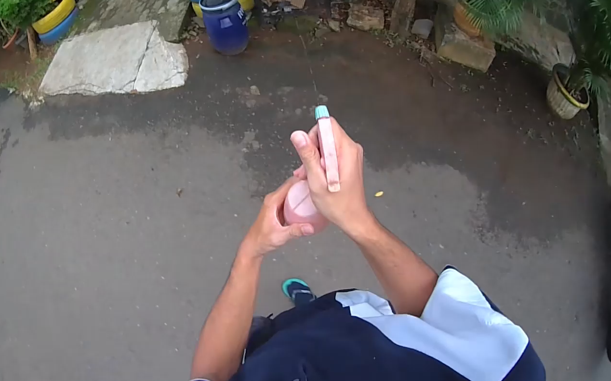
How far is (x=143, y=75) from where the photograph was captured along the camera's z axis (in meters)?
2.166

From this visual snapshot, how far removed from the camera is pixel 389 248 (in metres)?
0.379

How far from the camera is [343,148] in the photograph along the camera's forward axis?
0.338 m

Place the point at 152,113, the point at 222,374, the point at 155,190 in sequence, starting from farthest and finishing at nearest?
the point at 152,113, the point at 155,190, the point at 222,374

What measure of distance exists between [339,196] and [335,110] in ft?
5.934

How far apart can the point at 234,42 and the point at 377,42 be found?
3.933ft

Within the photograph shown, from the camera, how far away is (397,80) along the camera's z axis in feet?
7.019

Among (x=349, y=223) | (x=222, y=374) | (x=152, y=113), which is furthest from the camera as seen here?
(x=152, y=113)

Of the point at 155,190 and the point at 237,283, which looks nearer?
the point at 237,283

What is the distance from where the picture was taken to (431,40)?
229.9cm

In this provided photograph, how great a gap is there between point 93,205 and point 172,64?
133.0 cm

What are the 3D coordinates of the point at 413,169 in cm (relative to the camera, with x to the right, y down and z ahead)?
(72.8, -12.9, 187.4)

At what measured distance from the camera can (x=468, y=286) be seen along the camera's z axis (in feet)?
1.175

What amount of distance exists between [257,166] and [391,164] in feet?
2.869

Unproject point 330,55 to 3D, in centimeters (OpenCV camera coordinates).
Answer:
(23.8, -108.6, 222.5)

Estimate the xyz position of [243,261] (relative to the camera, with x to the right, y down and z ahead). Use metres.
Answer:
(-0.099, 0.118, 0.470)

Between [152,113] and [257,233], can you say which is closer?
[257,233]

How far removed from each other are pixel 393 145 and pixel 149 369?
2.045 metres

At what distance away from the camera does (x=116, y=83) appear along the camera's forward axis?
2.165 meters

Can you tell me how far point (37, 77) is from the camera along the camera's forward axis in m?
2.286

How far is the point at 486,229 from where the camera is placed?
171.5cm

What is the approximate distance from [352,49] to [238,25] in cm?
94.4

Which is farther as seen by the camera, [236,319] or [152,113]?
[152,113]
